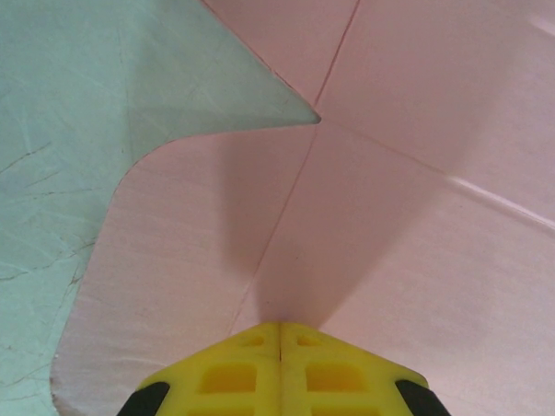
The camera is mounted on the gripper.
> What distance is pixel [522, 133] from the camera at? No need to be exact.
0.09 meters
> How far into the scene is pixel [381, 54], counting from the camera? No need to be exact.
0.08 meters
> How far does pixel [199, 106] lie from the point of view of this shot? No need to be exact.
0.09 meters
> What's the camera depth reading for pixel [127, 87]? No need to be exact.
0.08 meters
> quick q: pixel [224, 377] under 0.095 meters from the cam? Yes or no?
yes
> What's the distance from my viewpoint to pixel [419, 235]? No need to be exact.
0.09 meters
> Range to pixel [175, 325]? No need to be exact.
0.09 meters
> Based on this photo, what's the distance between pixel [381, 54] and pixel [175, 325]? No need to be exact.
0.08 meters
